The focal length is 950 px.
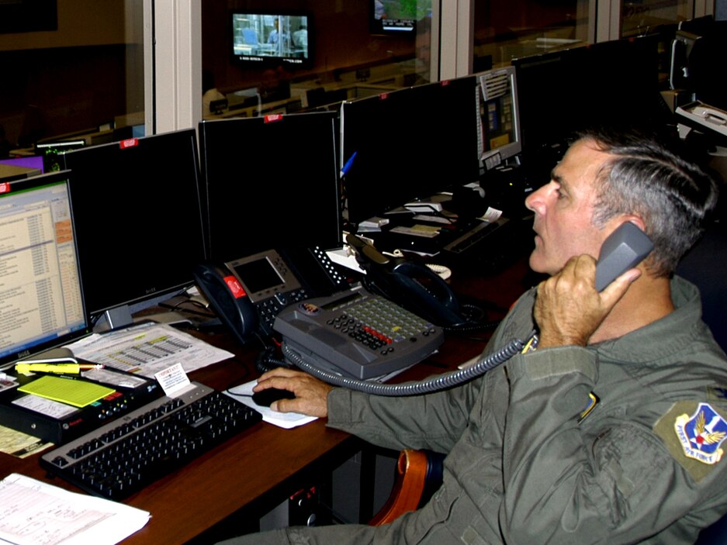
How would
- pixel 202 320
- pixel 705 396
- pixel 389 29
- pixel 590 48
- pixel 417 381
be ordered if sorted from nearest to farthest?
pixel 705 396 < pixel 417 381 < pixel 202 320 < pixel 590 48 < pixel 389 29

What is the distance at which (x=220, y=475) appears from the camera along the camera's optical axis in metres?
1.62

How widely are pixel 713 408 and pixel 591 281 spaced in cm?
26

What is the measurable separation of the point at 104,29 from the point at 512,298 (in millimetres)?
3018

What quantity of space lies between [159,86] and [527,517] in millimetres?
2060

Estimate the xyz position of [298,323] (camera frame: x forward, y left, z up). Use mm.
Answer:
(2060, 142, -112)

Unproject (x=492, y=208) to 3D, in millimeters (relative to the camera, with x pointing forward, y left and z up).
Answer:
(3281, -445, 223)

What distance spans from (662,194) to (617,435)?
1.38 feet

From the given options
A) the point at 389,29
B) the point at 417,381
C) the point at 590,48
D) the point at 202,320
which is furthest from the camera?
the point at 389,29

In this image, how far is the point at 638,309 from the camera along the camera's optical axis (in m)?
1.58

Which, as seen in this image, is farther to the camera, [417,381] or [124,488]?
[417,381]

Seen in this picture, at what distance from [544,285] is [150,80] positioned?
6.16 ft

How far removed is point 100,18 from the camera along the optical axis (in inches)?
191

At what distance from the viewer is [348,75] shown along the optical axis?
5386 millimetres

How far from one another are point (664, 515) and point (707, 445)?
0.39ft

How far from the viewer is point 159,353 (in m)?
2.05

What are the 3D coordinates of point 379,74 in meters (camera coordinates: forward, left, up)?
(5.27, -0.09, 1.11)

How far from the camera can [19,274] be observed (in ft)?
5.93

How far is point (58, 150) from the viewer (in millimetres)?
2436

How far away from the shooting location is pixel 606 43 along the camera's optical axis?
4.37 m

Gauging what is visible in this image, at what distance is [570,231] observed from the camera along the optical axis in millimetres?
1644

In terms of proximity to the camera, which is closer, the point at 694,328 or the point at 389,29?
the point at 694,328

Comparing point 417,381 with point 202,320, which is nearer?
point 417,381
